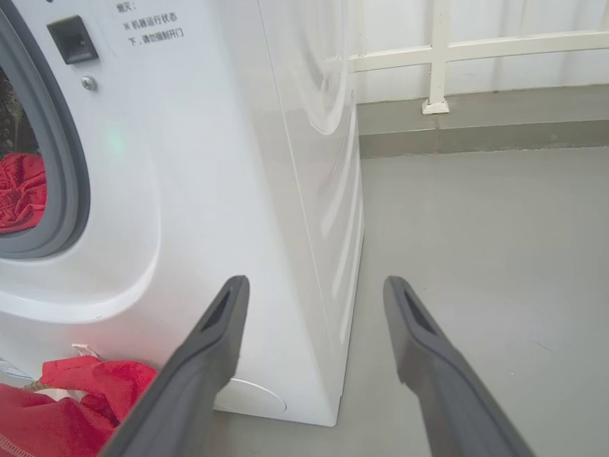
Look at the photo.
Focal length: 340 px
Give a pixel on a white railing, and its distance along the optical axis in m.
(437, 45), 0.973 meters
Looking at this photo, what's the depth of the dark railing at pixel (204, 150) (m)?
No dark railing in view
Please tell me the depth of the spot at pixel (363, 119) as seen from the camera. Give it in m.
1.098
